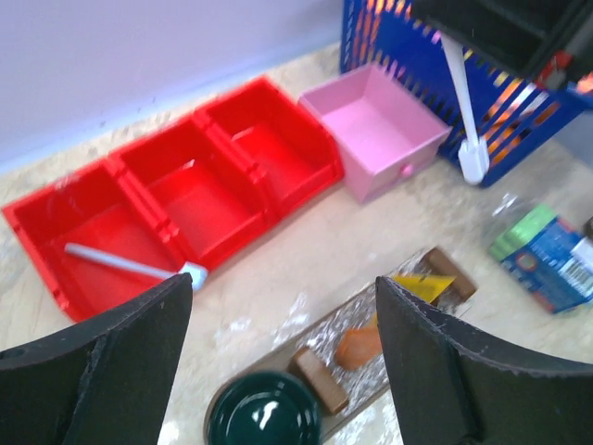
Q1. Which is the far one, the dark green cup located at (264, 417) or the yellower toothpaste located at (422, 286)?
A1. dark green cup

Q2. Depth reading at the deep orange toothpaste located at (361, 345) in cm?
A2. 26.8

Q3. Report the depth value at the point at (372, 82). I need it in cm.
A3. 58.4

Q4. Checking: how far is the point at (433, 25) from my camera right now in cm?
A4. 21.6

Q5. Does the point at (485, 374) appear deeper in the image than the point at (164, 391)?
A5. no

